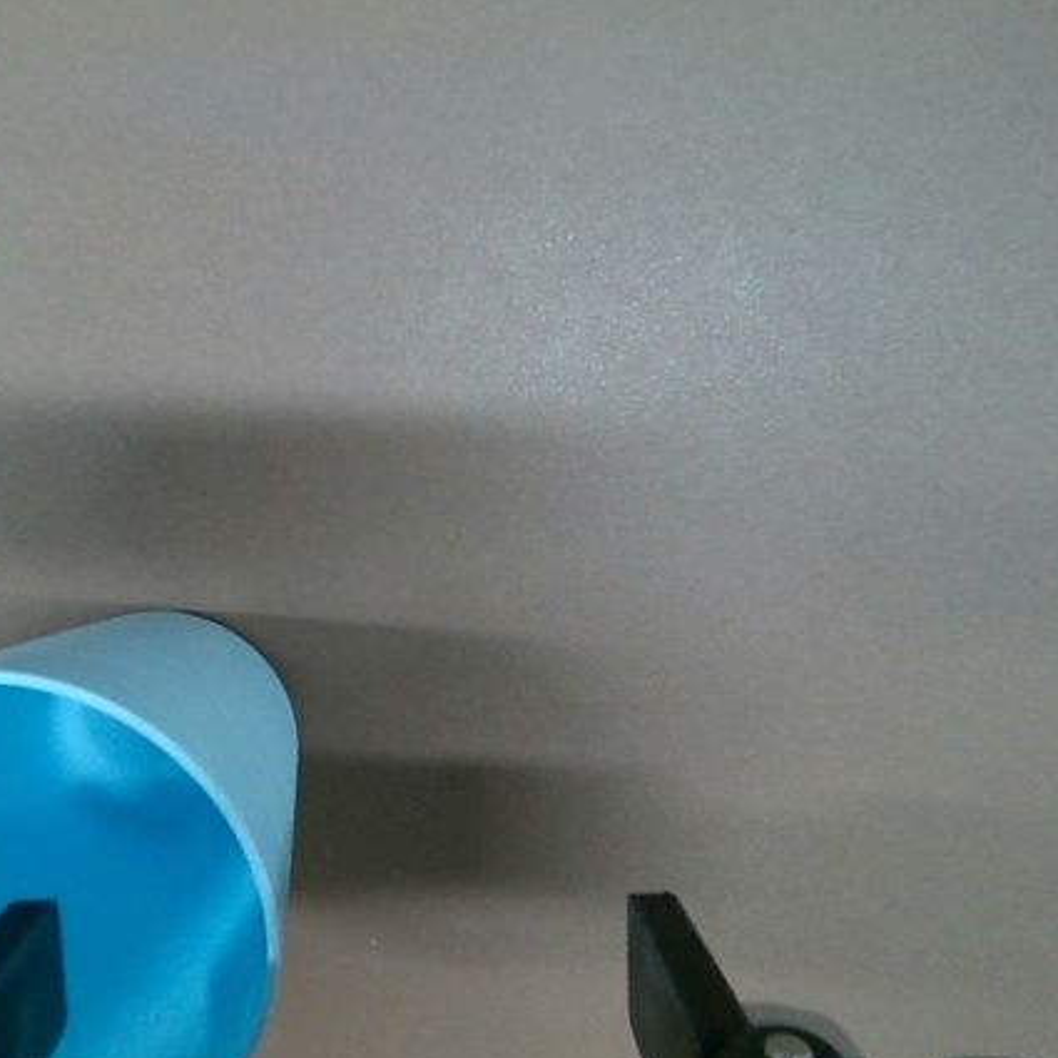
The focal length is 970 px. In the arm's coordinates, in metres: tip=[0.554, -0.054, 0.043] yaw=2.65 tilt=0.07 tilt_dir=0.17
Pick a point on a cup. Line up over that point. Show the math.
Cup: pixel (98, 767)
Going straight down, the gripper lands at: (373, 791)
Gap right in the image ≈ -0.061 m
Gap up in the image ≈ 0.005 m
Image right, in the arm's axes = (cos(yaw), sin(yaw)) = (cos(2.65), sin(2.65)) = (-0.882, 0.472)
Image up, in the arm's axes = (-sin(yaw), cos(yaw)) = (-0.472, -0.882)
Move = gap right × image right + gap up × image up = -0.061 × (-0.882, 0.472) + 0.005 × (-0.472, -0.882) = (0.051, -0.033) m
New position = tip + move = (0.554, -0.054) + (0.051, -0.033) = (0.605, -0.087) m
Length of the move = √(0.051² + (-0.033)²) = 0.061 m
Lined up to begin with (within 0.02 m)? 0.061 ≥ 0.02, so no
